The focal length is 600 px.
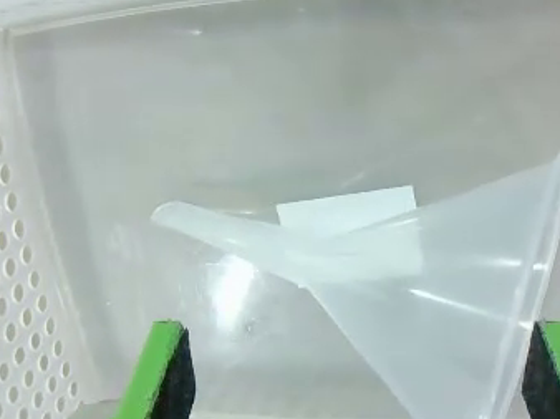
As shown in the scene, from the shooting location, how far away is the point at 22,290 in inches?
9.41

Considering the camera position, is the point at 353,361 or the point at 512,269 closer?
the point at 512,269

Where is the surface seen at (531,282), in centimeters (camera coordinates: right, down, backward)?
(9.3, 2.8, -20.9)

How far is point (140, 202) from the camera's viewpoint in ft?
0.770

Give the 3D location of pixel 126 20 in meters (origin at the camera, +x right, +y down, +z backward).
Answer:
(-0.057, -0.068, -0.206)

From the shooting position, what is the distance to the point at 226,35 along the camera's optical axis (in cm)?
20.0

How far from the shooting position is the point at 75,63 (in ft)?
0.714

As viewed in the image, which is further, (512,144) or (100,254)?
(100,254)

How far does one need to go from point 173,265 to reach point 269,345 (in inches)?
2.04

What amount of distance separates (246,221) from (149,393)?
4.63 inches

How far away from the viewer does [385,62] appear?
191mm

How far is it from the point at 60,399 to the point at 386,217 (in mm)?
171

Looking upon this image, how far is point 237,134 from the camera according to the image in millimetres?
214

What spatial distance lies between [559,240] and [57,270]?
0.211m

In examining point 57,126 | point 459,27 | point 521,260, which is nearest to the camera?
point 459,27

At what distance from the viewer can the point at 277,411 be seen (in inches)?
10.29

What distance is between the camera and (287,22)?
0.193m
